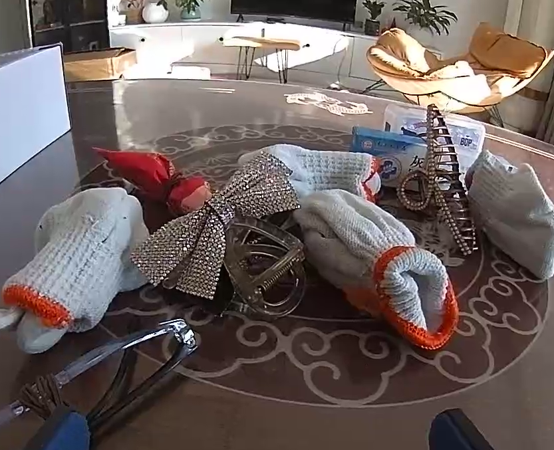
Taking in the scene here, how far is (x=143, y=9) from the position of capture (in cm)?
266.6

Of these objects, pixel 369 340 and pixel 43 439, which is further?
pixel 369 340

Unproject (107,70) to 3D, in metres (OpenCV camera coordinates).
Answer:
(-1.133, -1.106, 2.524)

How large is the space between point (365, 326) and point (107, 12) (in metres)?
3.301

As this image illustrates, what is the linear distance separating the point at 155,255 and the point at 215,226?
2.9 cm

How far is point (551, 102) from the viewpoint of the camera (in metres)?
2.118

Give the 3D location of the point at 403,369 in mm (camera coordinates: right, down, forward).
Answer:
(59, 64, 172)

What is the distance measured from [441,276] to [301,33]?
2741 millimetres

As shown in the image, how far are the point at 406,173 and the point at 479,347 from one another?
15.1 centimetres

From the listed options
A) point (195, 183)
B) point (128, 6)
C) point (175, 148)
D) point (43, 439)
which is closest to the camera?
point (43, 439)

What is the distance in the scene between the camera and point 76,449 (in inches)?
3.26

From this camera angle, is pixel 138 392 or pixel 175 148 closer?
pixel 138 392

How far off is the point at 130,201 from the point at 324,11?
2.843 metres

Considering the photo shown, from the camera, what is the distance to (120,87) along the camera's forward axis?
0.560 metres

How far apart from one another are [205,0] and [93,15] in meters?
0.893

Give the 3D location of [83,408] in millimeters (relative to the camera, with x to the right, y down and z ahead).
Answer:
(-78, 72, 140)

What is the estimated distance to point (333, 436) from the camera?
5.58 inches

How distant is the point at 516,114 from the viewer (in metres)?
2.310

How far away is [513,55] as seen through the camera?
171.4 centimetres

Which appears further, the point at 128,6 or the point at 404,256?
the point at 128,6

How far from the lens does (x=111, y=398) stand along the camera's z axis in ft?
0.477

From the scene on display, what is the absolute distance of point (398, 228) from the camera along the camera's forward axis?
0.669 feet

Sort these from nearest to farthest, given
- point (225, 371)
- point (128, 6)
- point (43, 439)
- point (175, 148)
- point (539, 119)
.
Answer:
point (43, 439) < point (225, 371) < point (175, 148) < point (539, 119) < point (128, 6)
